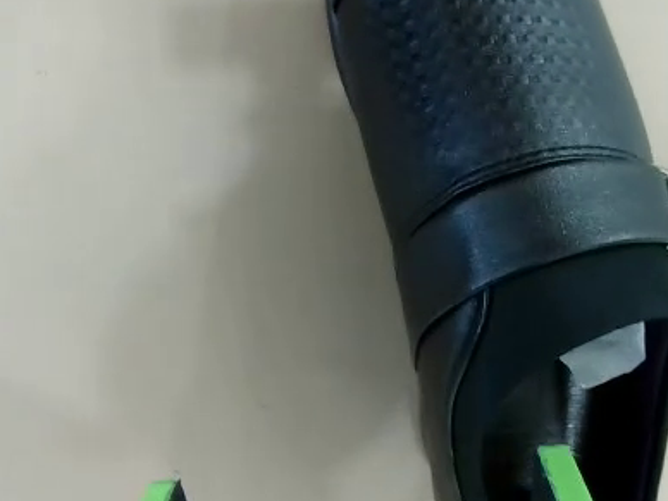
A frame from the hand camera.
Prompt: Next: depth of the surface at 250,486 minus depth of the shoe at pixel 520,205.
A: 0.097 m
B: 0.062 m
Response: A

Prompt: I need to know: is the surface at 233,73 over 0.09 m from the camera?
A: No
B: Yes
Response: B

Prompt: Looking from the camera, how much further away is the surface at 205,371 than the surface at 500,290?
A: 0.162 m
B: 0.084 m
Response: B

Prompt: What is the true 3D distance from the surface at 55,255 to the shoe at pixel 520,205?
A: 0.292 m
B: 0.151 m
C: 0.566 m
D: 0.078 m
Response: B

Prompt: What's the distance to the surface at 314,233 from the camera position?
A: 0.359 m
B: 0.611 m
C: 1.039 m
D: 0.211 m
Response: D

